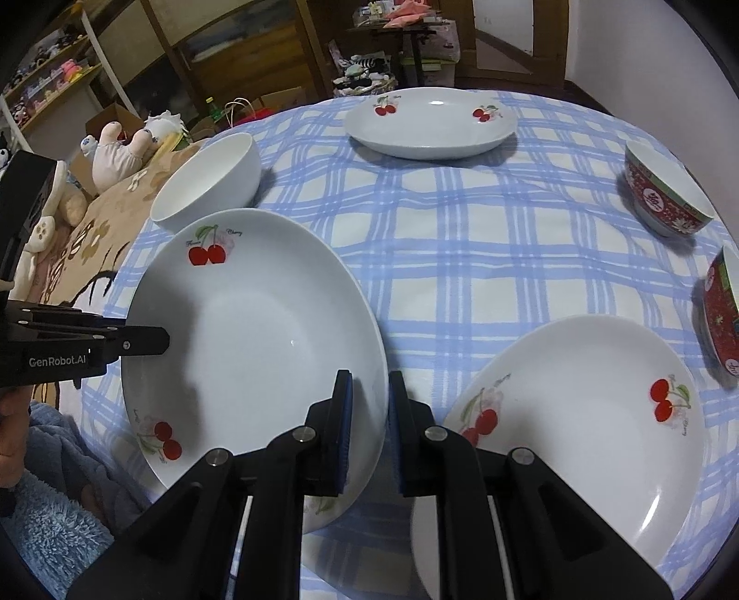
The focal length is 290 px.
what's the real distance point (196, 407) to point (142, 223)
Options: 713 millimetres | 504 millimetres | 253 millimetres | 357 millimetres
357 millimetres
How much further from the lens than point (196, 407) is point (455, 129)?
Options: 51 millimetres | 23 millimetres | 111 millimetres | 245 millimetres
111 millimetres
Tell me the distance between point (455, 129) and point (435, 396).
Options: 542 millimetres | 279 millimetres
279 millimetres
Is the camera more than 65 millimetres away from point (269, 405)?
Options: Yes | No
Yes
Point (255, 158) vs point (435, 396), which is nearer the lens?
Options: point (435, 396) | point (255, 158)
point (435, 396)
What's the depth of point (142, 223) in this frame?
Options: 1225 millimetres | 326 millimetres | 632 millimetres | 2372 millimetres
326 millimetres
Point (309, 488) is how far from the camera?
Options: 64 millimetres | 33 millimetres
64 millimetres
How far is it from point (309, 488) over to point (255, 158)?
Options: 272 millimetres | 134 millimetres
272 millimetres
